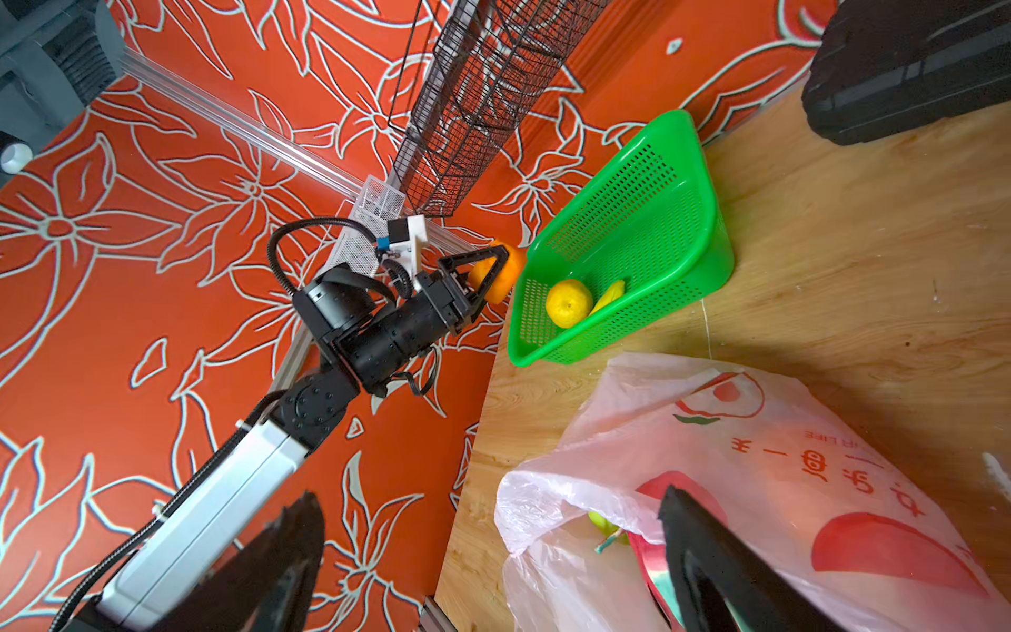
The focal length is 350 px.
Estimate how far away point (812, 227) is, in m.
0.350
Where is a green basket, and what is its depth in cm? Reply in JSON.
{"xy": [640, 229], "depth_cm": 57.6}
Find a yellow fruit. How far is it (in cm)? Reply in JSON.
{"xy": [570, 299], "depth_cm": 56.9}
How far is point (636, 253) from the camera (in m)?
0.560
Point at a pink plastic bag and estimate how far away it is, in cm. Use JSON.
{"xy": [724, 426], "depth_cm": 25.6}
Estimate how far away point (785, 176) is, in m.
0.398
